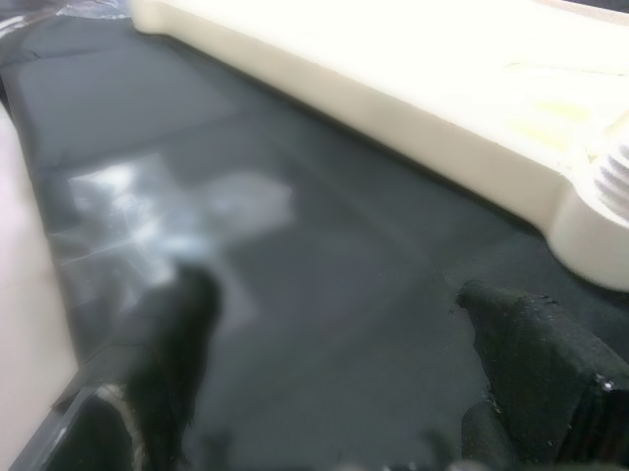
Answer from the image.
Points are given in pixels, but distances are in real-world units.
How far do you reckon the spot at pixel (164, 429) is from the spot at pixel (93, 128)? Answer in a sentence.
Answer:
The straight-line distance between the spot at pixel (164, 429) and the spot at pixel (93, 128) is 27.3 cm.
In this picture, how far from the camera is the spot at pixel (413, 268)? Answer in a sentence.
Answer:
The camera is separated from the spot at pixel (413, 268) by 19.5 cm.
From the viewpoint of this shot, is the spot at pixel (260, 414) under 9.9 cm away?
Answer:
no
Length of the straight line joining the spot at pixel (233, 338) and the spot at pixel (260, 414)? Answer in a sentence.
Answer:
The Euclidean distance from the spot at pixel (233, 338) to the spot at pixel (260, 414) measures 3.4 cm.
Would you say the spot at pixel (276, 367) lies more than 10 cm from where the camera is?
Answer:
yes
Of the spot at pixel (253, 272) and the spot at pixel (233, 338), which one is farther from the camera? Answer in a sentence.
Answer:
Measured from the camera, the farther of the spot at pixel (233, 338) and the spot at pixel (253, 272) is the spot at pixel (253, 272).
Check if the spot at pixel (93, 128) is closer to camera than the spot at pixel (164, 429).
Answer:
no
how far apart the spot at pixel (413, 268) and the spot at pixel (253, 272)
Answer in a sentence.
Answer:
The spot at pixel (413, 268) and the spot at pixel (253, 272) sit about 7.8 cm from each other.
